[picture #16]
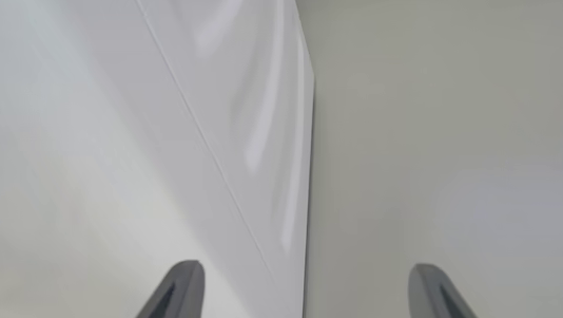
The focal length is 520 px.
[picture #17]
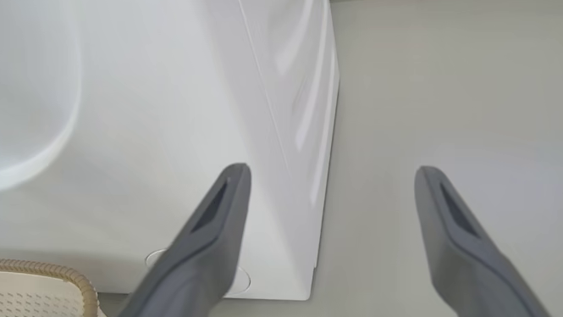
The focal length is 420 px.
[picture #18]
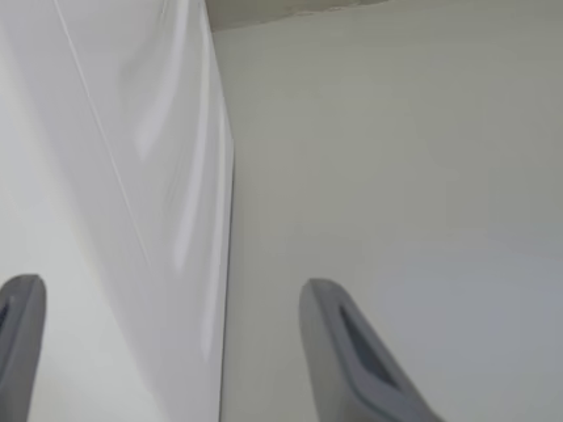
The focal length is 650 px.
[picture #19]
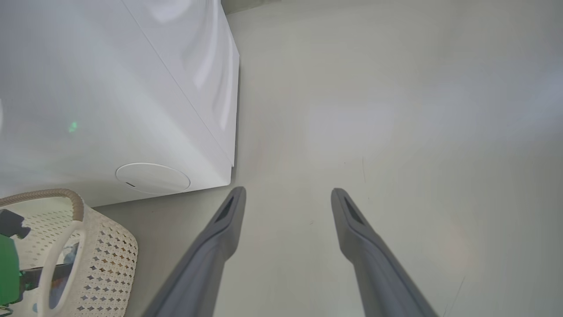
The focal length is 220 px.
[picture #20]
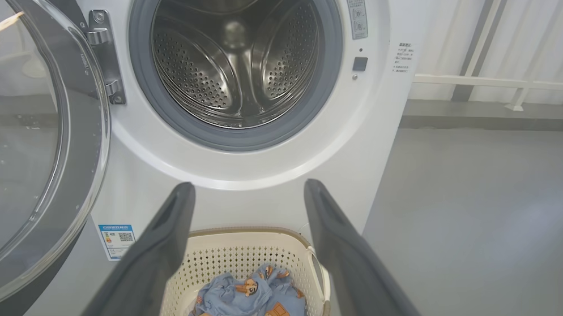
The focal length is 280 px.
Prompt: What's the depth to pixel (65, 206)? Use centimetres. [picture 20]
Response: About 28.3 cm.

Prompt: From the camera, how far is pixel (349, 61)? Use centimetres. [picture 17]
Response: About 76.6 cm.

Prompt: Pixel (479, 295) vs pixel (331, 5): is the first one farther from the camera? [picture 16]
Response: No.

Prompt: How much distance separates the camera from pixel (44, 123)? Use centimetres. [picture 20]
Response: About 27.9 cm.

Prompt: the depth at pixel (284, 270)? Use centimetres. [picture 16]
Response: About 39.7 cm.

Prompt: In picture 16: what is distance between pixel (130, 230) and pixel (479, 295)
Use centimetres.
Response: About 29.2 cm.

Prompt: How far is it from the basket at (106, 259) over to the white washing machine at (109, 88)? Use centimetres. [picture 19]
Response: About 24.2 cm.

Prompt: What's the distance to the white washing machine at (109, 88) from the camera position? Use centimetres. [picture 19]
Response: About 19.4 cm.

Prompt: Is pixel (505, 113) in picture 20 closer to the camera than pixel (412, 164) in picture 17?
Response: No.

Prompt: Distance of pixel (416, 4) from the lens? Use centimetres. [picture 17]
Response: About 86.0 cm.

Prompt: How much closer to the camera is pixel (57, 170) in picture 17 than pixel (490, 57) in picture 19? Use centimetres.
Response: 10.0 cm.

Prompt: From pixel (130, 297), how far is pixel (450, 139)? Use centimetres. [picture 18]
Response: About 49.5 cm.

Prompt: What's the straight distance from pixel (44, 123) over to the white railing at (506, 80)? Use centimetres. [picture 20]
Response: About 199.0 cm.

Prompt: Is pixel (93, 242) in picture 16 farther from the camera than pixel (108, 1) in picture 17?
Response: Yes.

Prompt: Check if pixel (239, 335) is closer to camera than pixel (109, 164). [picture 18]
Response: No.

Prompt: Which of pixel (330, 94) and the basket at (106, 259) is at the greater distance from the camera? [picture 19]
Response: Pixel (330, 94).

